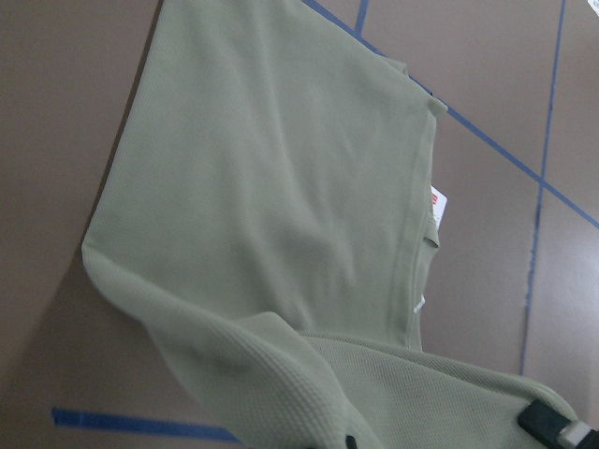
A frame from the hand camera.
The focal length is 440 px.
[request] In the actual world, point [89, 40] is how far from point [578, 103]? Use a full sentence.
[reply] The real-world distance between point [89, 40] and point [578, 103] is approximately 75.5 cm.
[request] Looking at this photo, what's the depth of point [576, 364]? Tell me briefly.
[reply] By my estimate, point [576, 364] is 66.1 cm from the camera.
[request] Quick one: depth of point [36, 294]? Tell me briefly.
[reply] From the lens, point [36, 294] is about 27.9 cm away.
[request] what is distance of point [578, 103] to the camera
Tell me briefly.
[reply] Point [578, 103] has a depth from the camera of 73.2 cm.
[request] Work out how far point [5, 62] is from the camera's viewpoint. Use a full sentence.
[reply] From where the picture was taken, point [5, 62] is about 27.9 cm away.
